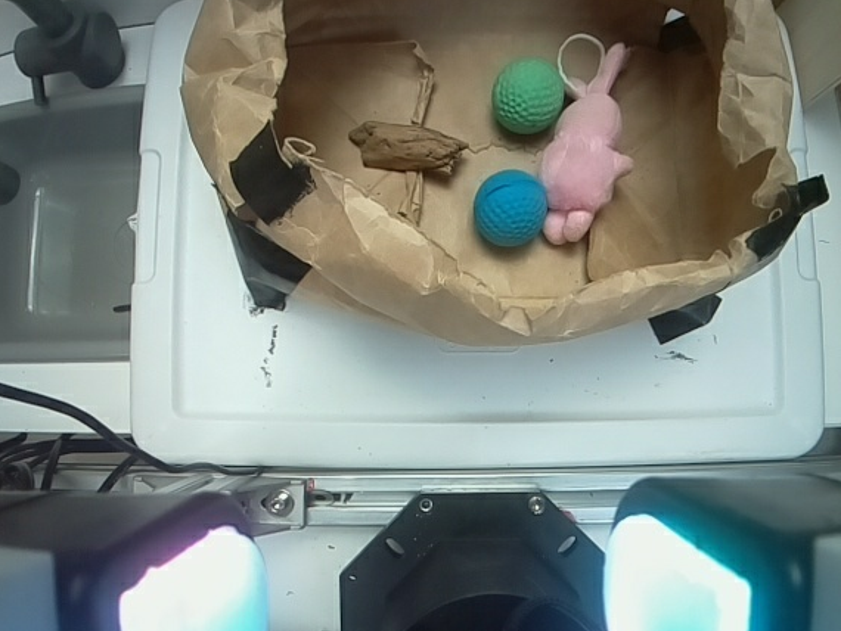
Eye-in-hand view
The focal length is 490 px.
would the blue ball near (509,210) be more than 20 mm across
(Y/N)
Y
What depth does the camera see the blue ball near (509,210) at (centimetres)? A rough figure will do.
26 cm
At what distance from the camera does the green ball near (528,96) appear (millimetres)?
262 mm
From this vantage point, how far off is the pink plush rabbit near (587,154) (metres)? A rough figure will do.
0.25 m
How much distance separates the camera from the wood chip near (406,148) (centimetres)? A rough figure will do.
28 cm
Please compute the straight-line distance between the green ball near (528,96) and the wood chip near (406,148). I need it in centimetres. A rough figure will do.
7 cm
